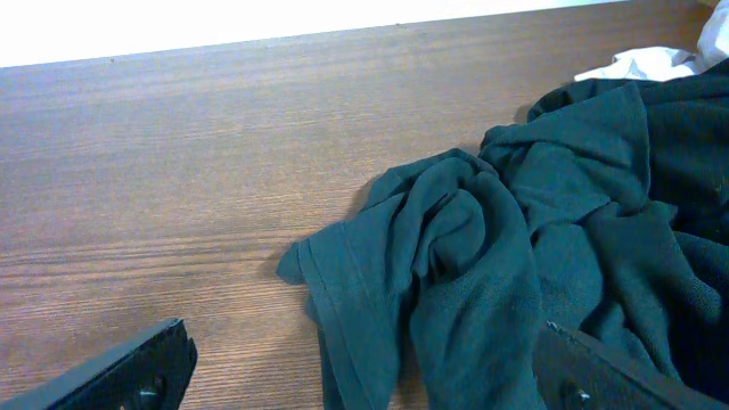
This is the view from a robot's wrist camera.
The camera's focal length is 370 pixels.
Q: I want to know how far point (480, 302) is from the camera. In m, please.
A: about 0.170 m
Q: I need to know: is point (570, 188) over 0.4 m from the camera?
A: no
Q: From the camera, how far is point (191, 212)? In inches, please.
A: about 12.4 in
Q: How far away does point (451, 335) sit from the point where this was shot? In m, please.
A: about 0.170 m
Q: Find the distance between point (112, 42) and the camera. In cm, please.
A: about 54.6 cm
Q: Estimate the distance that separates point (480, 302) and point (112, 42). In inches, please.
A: about 25.1 in
